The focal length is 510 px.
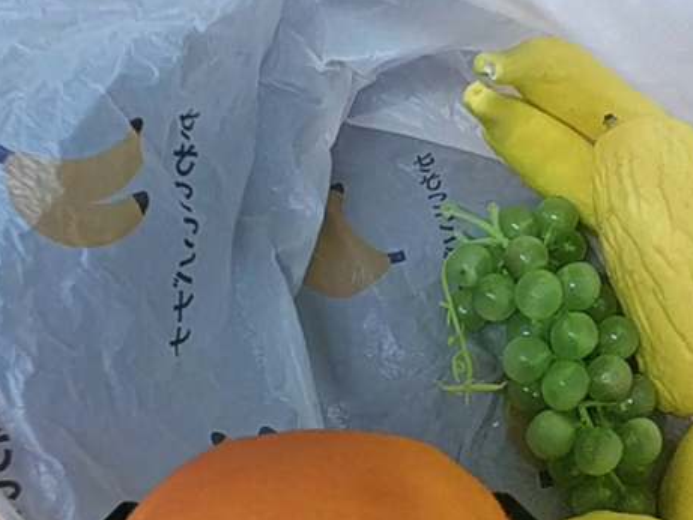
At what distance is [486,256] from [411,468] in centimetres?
14.4

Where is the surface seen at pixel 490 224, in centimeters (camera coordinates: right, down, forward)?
(6.3, -1.5, 21.6)

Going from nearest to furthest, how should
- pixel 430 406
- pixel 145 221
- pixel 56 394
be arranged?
pixel 56 394
pixel 145 221
pixel 430 406

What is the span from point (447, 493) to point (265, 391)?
0.126m

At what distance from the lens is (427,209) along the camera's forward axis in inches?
9.51

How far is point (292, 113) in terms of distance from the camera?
20.3 centimetres

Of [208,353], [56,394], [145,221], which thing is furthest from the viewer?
[208,353]

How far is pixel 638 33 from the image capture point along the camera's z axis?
11.84 inches

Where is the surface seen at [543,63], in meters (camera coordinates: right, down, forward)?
(0.079, -0.077, 0.183)

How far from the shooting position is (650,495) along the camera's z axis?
16.1cm

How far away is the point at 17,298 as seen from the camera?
104 millimetres

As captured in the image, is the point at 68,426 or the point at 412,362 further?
the point at 412,362

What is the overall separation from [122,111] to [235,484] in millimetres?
107

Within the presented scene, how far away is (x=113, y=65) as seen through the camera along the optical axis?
12.7 centimetres

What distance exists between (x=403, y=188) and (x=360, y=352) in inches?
3.36

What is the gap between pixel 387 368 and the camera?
20.6 centimetres

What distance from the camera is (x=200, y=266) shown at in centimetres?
15.8

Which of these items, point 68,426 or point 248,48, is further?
point 248,48

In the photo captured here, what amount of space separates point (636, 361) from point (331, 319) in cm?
12.8

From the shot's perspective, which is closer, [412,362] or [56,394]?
[56,394]

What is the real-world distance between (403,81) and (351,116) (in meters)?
0.034

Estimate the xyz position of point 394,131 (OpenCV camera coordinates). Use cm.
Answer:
(2.6, -6.8, 26.6)

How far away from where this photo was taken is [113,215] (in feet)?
0.414
